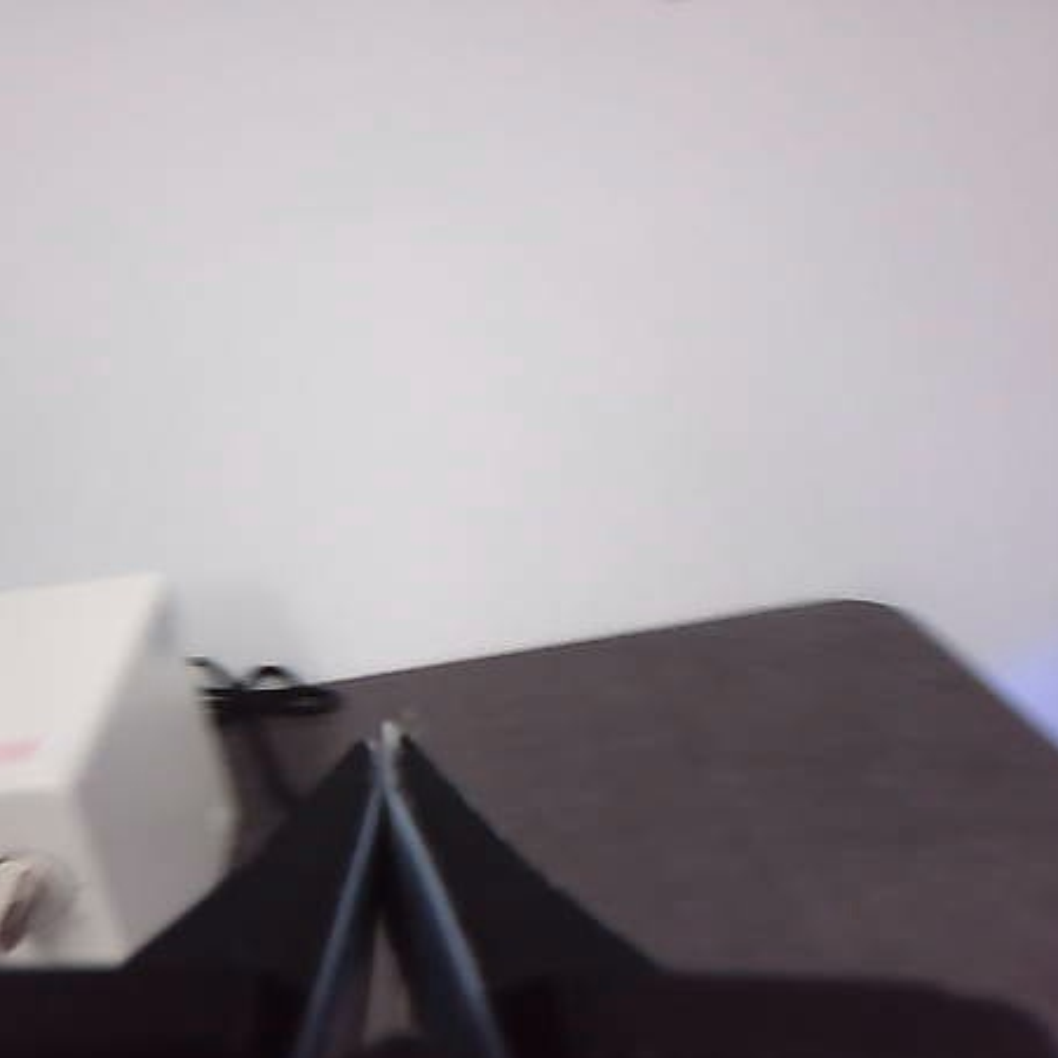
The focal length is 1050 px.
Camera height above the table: 43cm.
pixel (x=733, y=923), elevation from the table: 0cm.
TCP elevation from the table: 35cm.
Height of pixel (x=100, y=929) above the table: 13cm.
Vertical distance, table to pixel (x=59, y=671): 20cm.
